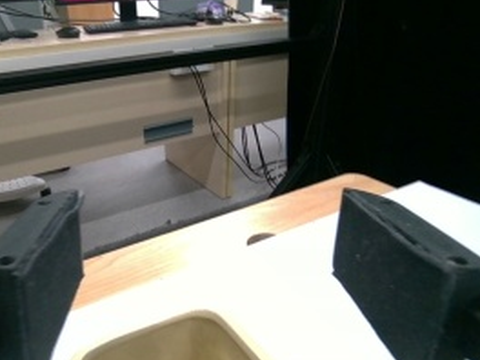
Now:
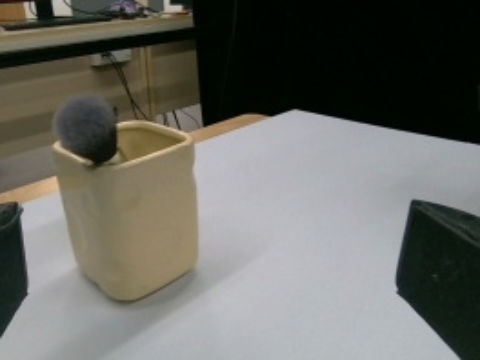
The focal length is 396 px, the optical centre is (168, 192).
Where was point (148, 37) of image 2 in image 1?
[232, 51]
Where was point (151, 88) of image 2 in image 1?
[232, 99]
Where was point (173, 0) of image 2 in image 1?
[265, 0]
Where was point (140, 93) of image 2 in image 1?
[219, 105]
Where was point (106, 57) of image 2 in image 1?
[186, 68]
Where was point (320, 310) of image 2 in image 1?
out of view
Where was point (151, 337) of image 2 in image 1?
out of view
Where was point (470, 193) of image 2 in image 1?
out of view
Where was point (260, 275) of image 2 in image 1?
out of view
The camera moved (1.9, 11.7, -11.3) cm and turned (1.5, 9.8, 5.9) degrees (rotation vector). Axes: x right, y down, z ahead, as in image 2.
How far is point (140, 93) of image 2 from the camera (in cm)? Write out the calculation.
Same point in image 1: (219, 105)
Lens distortion: small
With the camera's turn undone = (219, 105) rotated by (-1.5, -9.8, -5.9) degrees = (142, 115)
Parallax in y = 115 − 93 = 22 px
Pixels from centre = 115 − 192 = -77 px
Depth = (focal length × move down − pixels from centre × move ahead) / parallax = (396 × 11.7 − (-77) × (-11.3)) / 22 = (4633.2 − 870.1) / 22 = 3763.1 / 22 = 171.0 cm
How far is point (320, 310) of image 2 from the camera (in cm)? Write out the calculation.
Same point in image 1: out of view, so can't triangulate
Depth ≈ 26.9 cm
